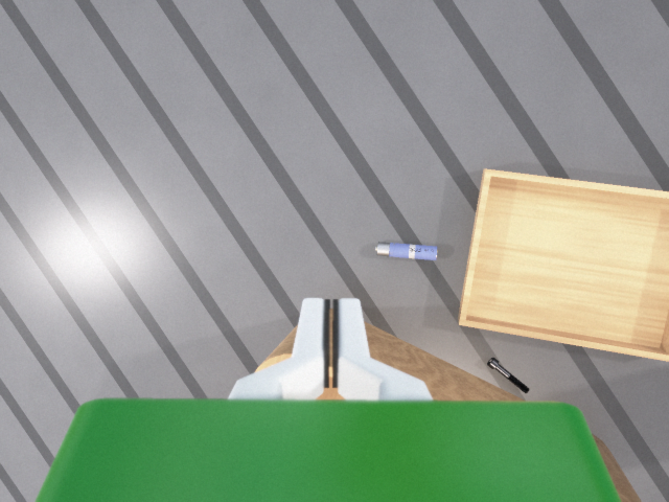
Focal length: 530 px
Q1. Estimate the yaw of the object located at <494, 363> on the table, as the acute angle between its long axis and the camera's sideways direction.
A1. 38 deg

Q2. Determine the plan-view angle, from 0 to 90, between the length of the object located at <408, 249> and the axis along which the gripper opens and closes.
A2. 3 deg

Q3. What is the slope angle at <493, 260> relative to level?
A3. 0 deg

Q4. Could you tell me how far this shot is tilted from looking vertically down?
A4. 14 deg

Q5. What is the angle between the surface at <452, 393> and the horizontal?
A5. 90 deg

